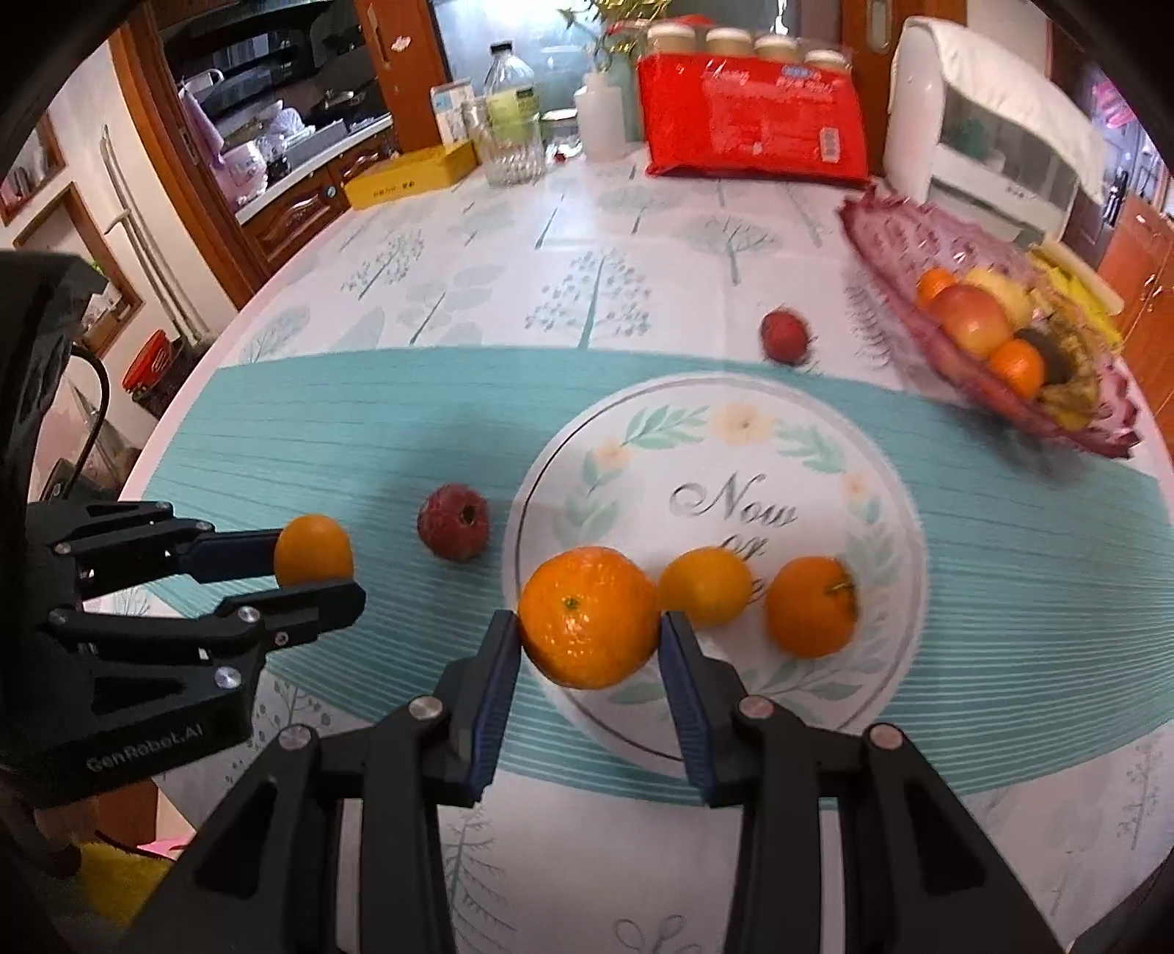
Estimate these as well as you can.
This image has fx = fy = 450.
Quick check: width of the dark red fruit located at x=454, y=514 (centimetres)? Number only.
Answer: 3.2
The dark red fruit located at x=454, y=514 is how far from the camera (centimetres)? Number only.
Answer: 18.3
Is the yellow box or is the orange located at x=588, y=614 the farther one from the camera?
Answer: yellow box
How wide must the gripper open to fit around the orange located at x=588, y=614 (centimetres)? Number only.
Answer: 3.6
